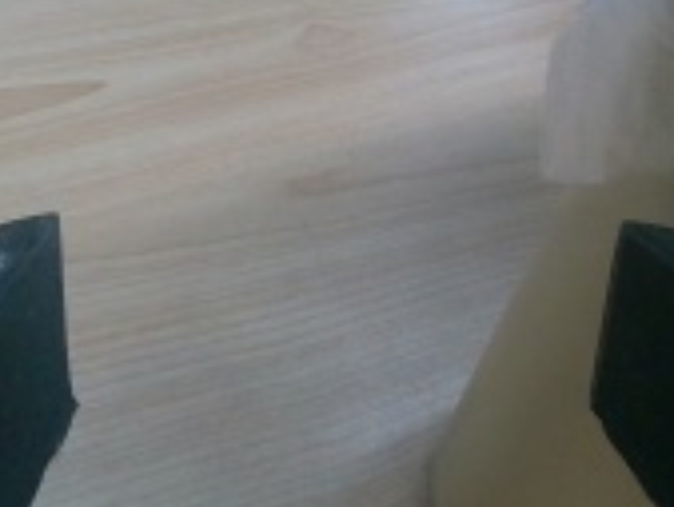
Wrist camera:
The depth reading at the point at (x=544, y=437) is 15.0cm.
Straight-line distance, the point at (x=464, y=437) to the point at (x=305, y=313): 5.3cm.
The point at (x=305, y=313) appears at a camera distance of 20.8cm.
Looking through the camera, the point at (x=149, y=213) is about 21.7cm away.
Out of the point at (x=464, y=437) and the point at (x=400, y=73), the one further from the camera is the point at (x=400, y=73).
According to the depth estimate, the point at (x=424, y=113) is 26.2cm from the camera.
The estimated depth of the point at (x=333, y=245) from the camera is 22.3cm.
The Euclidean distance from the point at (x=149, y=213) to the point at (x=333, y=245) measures 4.7cm.
